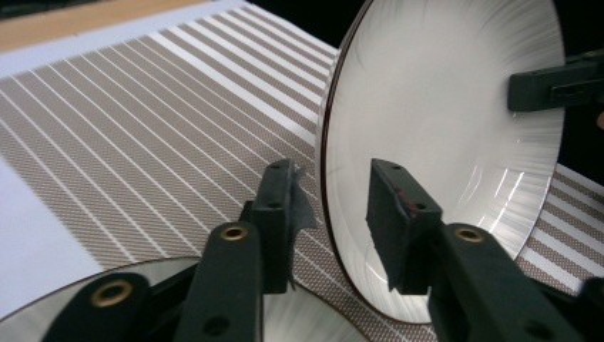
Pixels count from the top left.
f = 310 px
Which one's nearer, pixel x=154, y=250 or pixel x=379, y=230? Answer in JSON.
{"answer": "pixel x=379, y=230"}
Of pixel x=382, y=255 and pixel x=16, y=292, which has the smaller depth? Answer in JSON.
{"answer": "pixel x=382, y=255"}
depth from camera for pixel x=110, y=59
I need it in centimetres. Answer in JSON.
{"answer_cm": 26.9}
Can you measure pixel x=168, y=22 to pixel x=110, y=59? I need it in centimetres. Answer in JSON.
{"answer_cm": 8.6}
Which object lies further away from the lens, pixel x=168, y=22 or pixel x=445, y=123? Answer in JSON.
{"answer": "pixel x=168, y=22"}
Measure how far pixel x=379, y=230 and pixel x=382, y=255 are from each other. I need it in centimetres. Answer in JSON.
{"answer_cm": 0.7}
